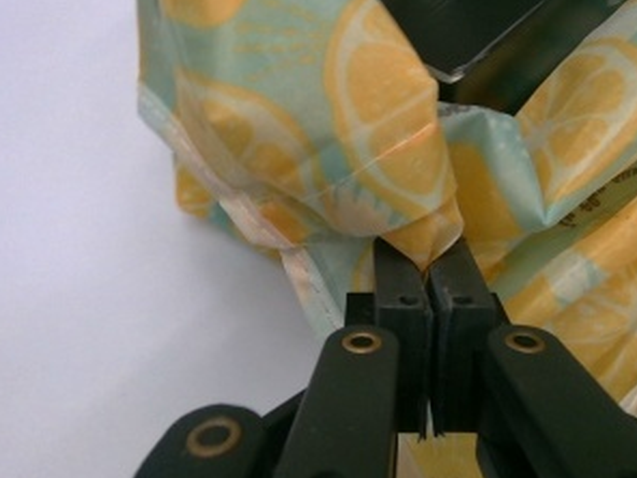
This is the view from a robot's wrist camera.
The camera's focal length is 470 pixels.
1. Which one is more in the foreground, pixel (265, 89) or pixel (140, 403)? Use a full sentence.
Of pixel (265, 89) and pixel (140, 403), the camera is closer to pixel (265, 89).
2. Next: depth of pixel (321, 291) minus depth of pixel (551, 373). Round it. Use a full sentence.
Relative to pixel (551, 373), pixel (321, 291) is further back by 4 cm.
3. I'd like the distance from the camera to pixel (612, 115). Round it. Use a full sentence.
The image puts pixel (612, 115) at a depth of 10 cm.
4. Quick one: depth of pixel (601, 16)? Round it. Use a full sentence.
The camera is separated from pixel (601, 16) by 10 cm.
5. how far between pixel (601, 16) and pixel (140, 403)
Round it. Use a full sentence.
The estimated distance from pixel (140, 403) to pixel (601, 16) is 16 cm.
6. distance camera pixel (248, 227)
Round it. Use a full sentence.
Looking through the camera, pixel (248, 227) is about 11 cm away.
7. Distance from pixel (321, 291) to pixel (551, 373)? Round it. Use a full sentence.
Going straight from pixel (551, 373) to pixel (321, 291) covers 5 cm.
